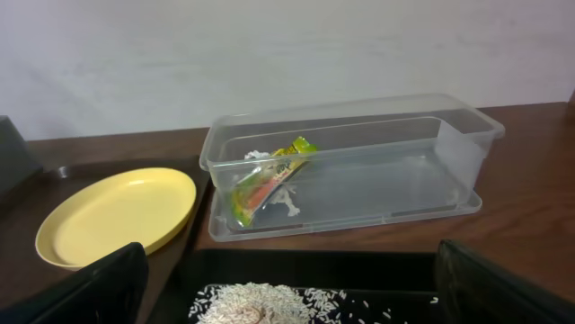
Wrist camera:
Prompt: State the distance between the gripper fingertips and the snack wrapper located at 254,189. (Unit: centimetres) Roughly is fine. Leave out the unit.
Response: 24

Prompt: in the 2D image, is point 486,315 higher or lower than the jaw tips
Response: lower

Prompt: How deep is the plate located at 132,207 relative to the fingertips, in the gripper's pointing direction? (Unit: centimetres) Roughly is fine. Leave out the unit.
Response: 26

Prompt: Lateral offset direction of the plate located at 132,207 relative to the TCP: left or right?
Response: left

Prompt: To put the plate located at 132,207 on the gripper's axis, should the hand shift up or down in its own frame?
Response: down

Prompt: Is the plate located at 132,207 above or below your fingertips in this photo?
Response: above

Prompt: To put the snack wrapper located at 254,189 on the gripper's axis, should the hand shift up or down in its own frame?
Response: down

